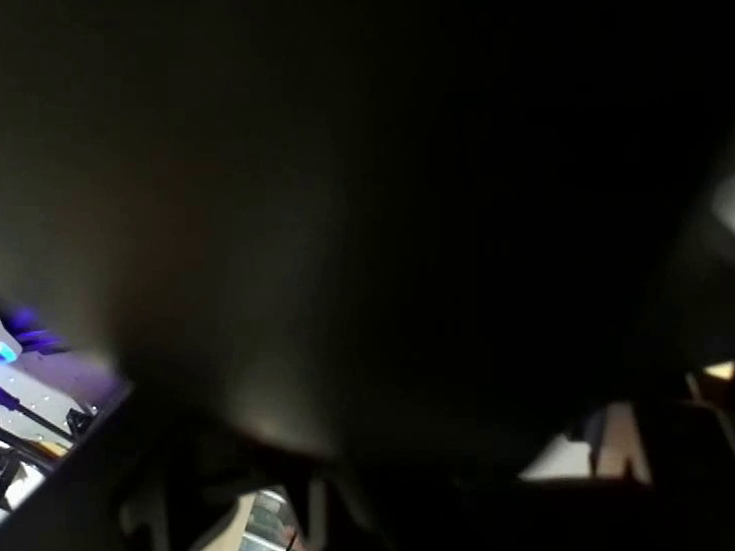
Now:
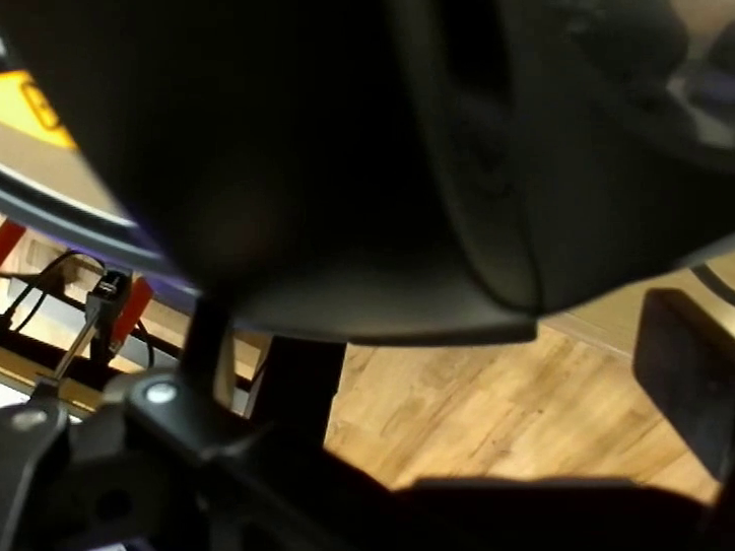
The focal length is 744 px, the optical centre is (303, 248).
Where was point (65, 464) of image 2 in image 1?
on the gripper
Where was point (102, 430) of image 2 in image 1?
on the gripper
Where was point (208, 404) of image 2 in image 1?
on the gripper
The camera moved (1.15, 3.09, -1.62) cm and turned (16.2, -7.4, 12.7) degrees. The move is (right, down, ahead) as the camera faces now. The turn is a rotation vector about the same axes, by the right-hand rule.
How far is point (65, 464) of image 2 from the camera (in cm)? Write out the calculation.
Same point in image 1: it moves with the camera, so can't triangulate
Estimated depth ≈ 10.1 cm
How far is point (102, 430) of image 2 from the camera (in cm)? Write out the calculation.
Same point in image 1: it moves with the camera, so can't triangulate
Estimated depth ≈ 11.4 cm
